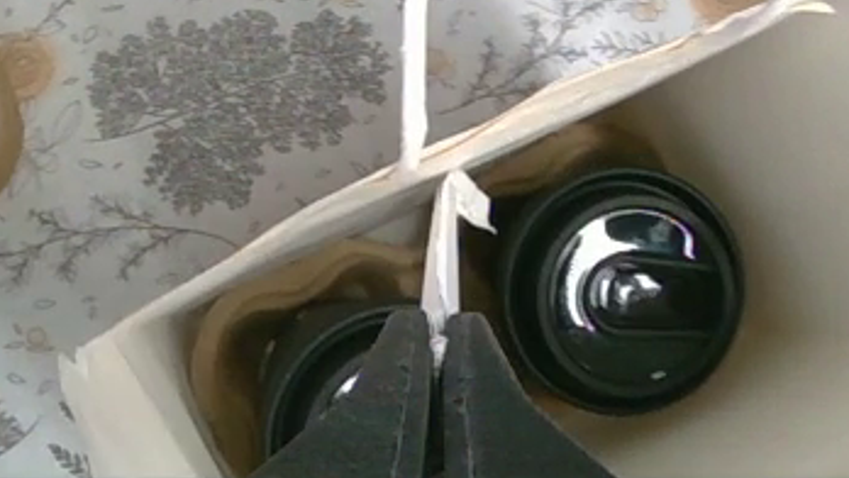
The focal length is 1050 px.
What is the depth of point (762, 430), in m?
0.327
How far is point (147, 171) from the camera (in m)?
0.459
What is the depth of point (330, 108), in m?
0.477
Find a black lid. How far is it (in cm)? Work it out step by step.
Location: (618, 262)
Endpoints: (602, 172), (642, 411)
Apparent size = sqrt((642 - 602)^2 + (411 - 172)^2) = 242 px
Real size: about 8.4 cm
Distance from the camera = focal length * real size / apparent size = 1050 * 8.4 / 242 = 36.4 cm
